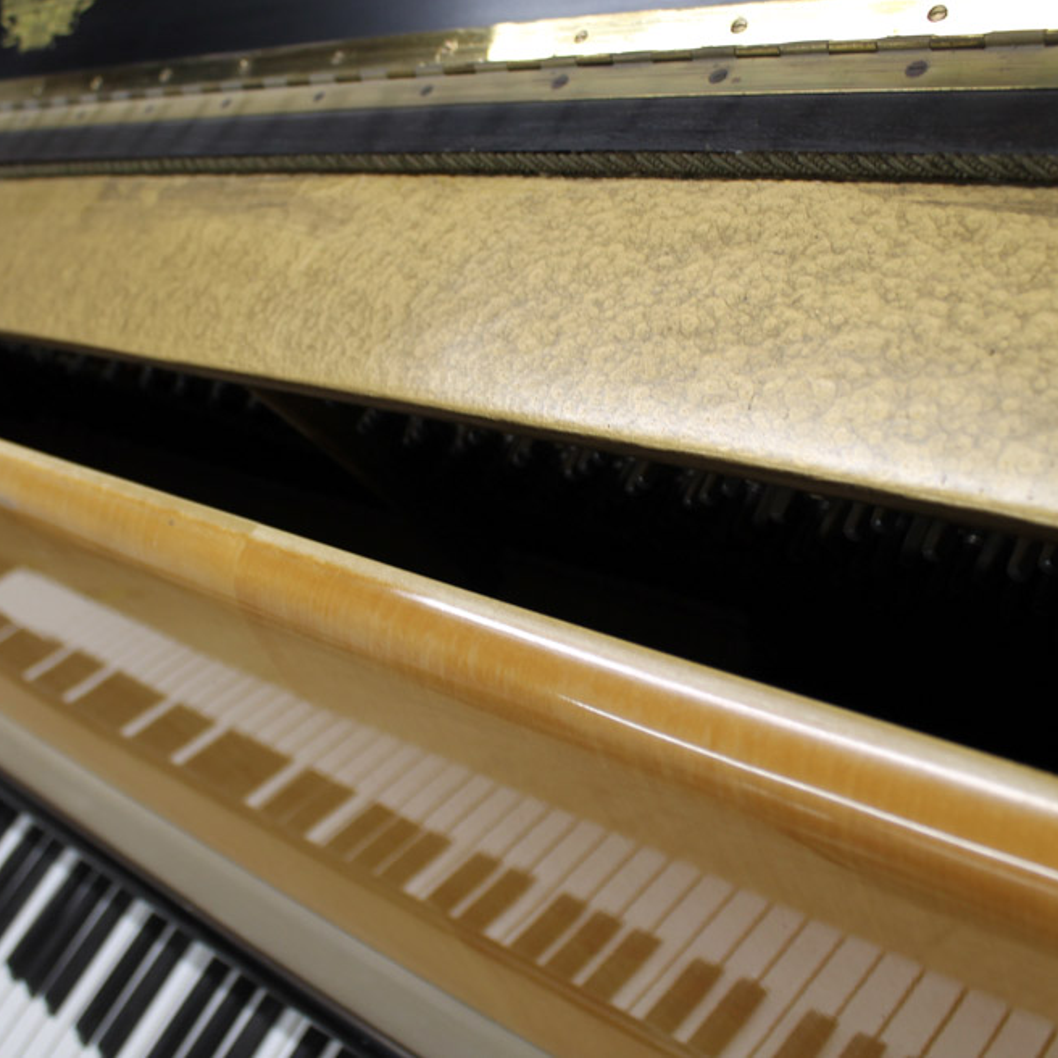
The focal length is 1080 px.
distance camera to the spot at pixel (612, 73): 38.4 cm
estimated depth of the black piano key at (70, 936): 66.4 cm
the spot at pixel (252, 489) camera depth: 60.0 cm
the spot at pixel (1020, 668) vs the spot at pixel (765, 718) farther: the spot at pixel (1020, 668)
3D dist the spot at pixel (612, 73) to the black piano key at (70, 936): 58.3 cm
